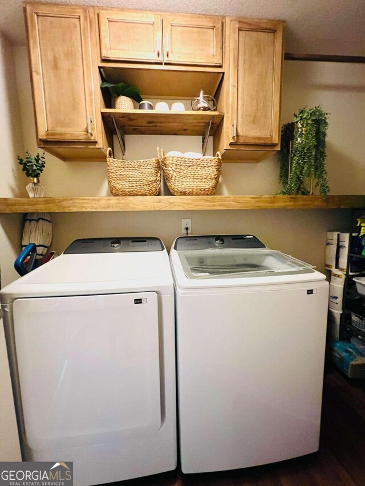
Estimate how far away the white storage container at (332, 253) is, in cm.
178.4
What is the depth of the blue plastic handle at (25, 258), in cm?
132.4
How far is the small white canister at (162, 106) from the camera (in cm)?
140.1
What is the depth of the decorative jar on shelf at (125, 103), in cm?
137.8
